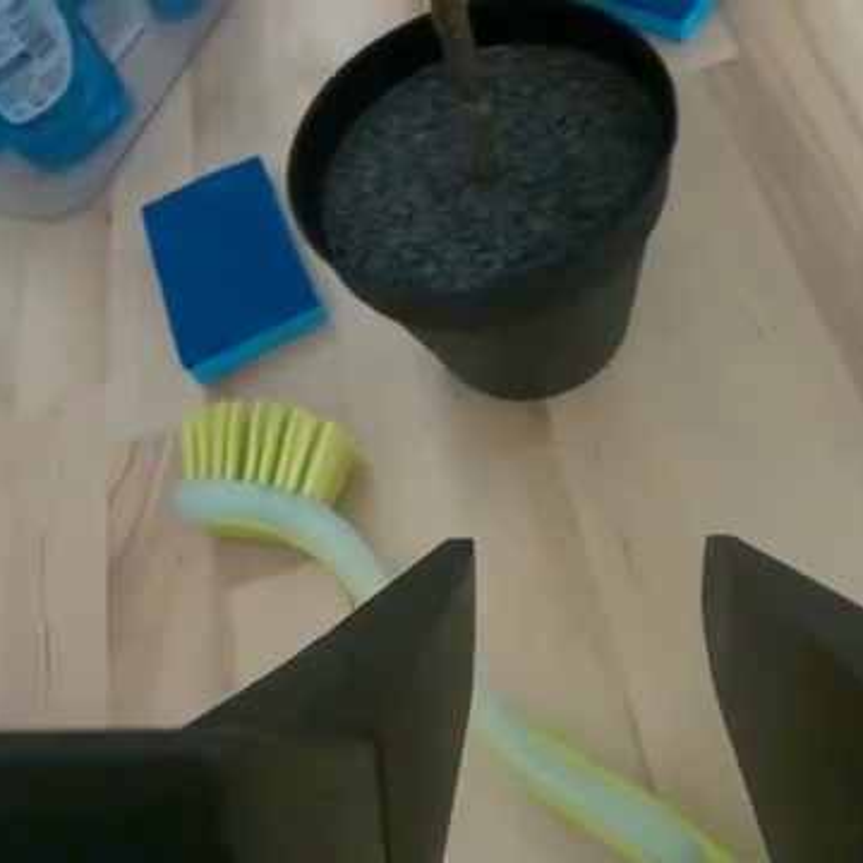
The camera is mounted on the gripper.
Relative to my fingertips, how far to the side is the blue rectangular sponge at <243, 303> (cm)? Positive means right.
-13.1
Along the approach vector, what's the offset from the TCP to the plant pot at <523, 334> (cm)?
13.9
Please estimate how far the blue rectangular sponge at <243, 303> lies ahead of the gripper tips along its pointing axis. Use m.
0.239
